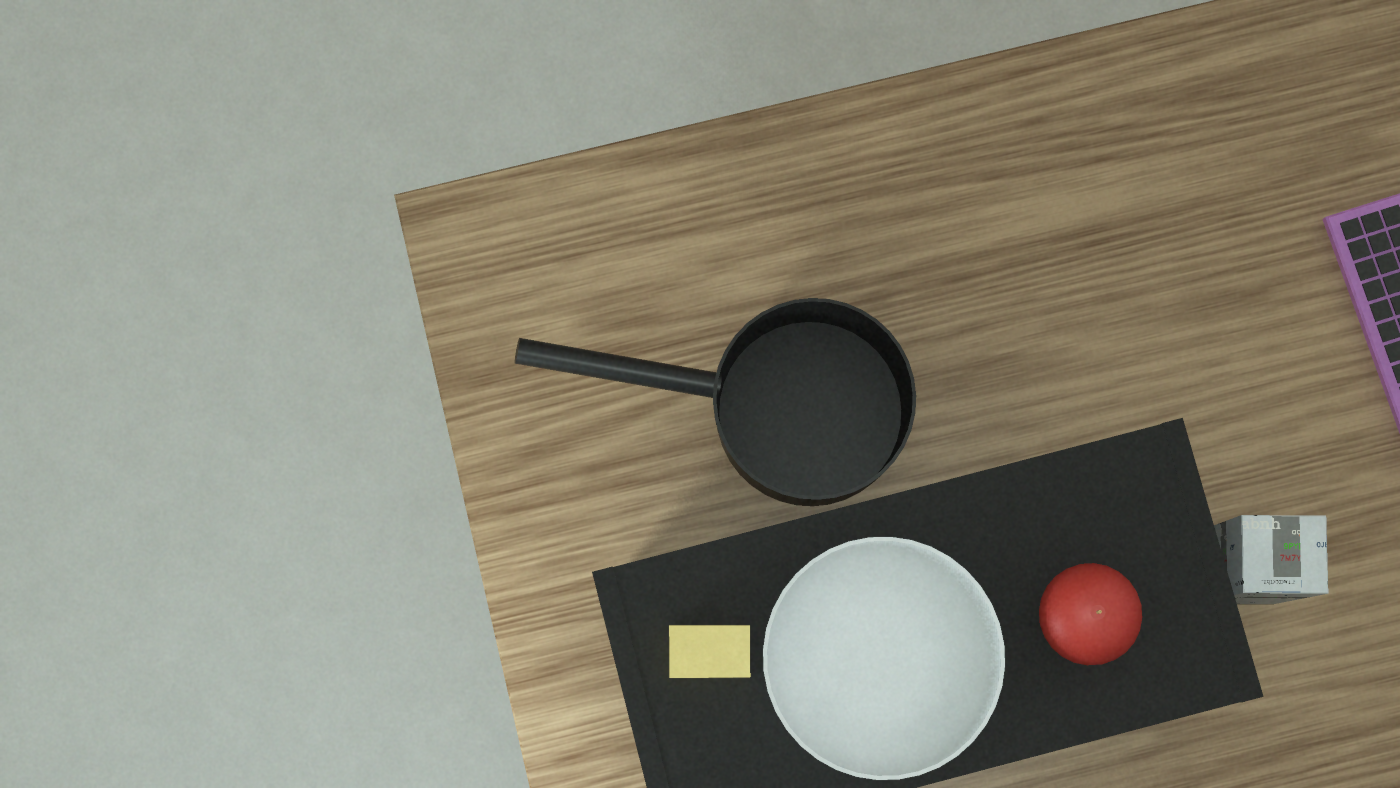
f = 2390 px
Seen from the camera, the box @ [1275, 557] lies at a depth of 1.88 m.
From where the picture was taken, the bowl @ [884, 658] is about 1.81 m away.
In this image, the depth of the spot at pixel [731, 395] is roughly 2.09 m.
